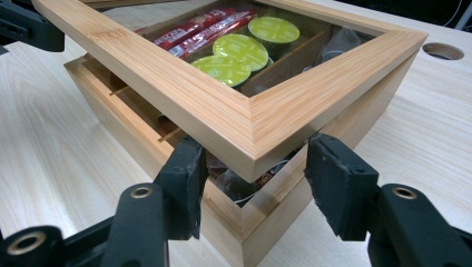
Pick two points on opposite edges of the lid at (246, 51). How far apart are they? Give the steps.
True size ~ 5.3 cm
Endpoints: (217, 39), (267, 61)
Size in pixels = sqrt((267 - 217)**2 + (61 - 39)**2) = 55 px
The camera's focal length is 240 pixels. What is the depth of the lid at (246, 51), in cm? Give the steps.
Depth = focal length * true size / size in pixels = 240 * 5.3 / 55 = 23.1 cm
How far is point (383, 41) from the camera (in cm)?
18.6
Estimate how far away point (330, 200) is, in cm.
7.9
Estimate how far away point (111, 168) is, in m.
0.23
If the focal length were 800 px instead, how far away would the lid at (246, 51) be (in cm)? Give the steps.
Depth = focal length * true size / size in pixels = 800 * 5.3 / 55 = 77.1 cm
